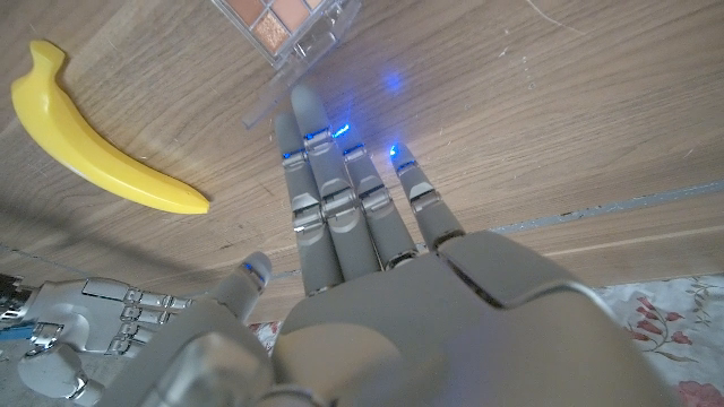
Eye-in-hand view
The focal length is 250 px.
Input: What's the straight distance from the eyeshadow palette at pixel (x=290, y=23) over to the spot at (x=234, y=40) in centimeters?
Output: Roughly 4.5 cm
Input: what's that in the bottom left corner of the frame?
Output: It's another robot hand, silver-grey with jointed fingers.
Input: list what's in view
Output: banana, makeup palette, two robot hands, wooden surface, floral cloth
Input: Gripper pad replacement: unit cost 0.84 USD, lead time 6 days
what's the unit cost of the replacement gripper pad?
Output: 0.84 USD
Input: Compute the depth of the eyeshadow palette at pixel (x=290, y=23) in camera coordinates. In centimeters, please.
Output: Roughly 15.9 cm
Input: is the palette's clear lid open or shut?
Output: The lid is open.
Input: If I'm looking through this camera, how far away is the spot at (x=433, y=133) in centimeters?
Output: Roughly 22.7 cm
